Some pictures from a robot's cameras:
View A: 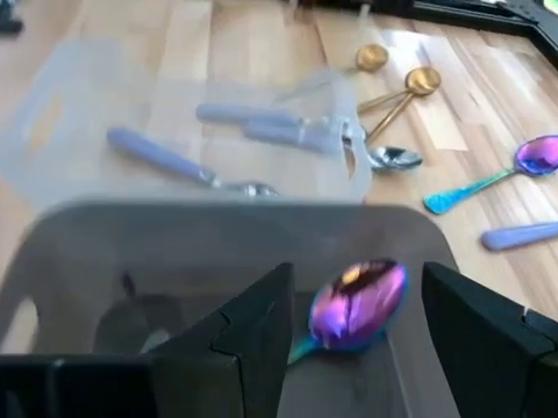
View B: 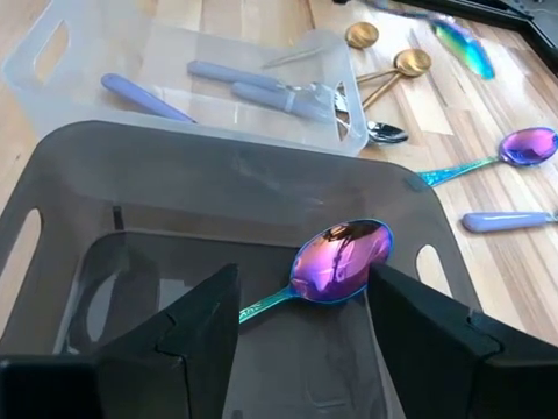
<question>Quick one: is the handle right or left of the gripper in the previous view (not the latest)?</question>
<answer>left</answer>
